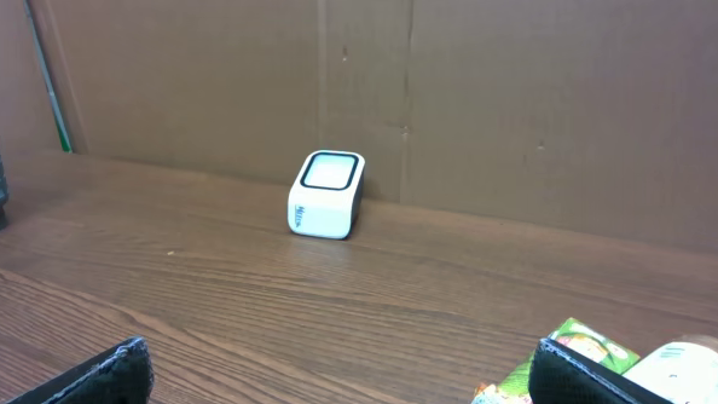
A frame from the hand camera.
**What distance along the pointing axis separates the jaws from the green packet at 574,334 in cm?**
16.9

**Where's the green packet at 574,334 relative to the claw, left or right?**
right

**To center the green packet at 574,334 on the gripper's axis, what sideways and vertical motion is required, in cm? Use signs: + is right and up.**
(18.5, -14.0)

